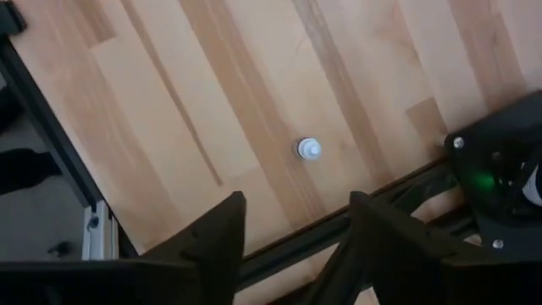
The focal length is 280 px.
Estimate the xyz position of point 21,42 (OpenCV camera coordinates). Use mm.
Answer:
(-207, -92, 226)

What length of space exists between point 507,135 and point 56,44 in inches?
15.40

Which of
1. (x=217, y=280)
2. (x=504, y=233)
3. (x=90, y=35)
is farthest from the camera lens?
(x=504, y=233)

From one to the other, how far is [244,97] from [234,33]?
55 mm

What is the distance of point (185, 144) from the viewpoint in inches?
9.67

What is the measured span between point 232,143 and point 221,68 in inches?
2.62

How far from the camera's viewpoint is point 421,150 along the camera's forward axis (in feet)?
0.856

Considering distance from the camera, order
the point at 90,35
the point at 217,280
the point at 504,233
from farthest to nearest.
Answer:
the point at 504,233 → the point at 90,35 → the point at 217,280

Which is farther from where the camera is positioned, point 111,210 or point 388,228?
point 111,210

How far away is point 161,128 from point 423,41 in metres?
0.249

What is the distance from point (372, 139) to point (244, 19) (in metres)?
0.157

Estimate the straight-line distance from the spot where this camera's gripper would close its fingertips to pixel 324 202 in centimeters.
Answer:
15.9

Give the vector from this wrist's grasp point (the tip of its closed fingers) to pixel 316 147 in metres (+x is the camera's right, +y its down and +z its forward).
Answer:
(0.023, -0.024, 0.101)

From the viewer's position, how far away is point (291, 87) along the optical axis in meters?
0.246

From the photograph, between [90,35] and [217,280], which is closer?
[217,280]

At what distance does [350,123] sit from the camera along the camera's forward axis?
0.832 ft

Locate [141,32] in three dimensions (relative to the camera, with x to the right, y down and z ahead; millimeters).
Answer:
(-111, -103, 232)

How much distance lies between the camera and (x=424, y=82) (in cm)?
25.4

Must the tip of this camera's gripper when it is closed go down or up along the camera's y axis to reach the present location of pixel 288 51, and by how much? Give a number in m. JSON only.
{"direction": "up", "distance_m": 0.109}

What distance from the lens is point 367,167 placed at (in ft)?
0.852

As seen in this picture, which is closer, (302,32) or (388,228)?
(388,228)

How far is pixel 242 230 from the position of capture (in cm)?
9.6

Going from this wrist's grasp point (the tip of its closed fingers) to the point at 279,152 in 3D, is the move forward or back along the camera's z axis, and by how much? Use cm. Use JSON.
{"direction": "forward", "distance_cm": 14.3}

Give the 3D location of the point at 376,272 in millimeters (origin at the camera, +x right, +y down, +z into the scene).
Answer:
(32, 37, 85)

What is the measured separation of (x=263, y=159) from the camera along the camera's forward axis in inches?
9.92

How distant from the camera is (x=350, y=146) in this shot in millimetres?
256

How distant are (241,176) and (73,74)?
0.550ft
